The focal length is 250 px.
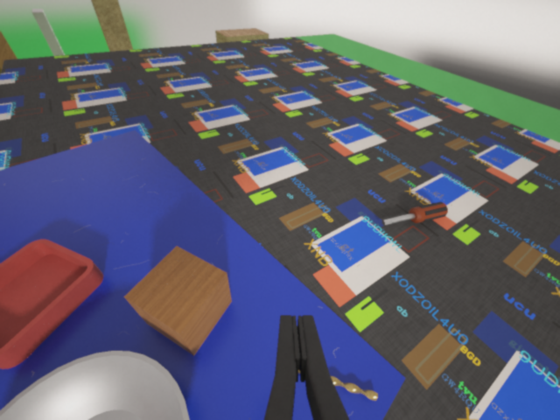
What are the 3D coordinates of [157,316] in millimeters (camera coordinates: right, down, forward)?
(-85, 74, 173)

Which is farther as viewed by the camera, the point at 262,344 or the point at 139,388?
the point at 262,344

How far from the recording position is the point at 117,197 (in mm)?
324

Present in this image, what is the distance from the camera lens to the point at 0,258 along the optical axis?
9.96 inches

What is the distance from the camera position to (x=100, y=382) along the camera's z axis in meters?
0.174

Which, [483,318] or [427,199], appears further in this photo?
[427,199]

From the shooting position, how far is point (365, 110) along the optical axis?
563 mm

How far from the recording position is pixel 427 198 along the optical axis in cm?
36.3

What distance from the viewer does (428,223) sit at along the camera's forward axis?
1.075ft

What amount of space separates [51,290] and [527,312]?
45.8cm

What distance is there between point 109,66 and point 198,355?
774 millimetres

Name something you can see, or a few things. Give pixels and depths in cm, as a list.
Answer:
- screwdriver (422, 213): 31.2 cm
- cube (182, 298): 18.3 cm
- tray (36, 290): 22.9 cm

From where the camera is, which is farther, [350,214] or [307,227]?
[350,214]

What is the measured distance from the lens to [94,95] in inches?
20.81

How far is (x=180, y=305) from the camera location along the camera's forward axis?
7.06 inches

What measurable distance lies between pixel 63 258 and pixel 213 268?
17.4 centimetres

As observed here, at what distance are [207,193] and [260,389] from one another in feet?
0.767

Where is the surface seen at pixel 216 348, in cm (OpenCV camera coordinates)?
(-5.3, 11.6, 20.8)
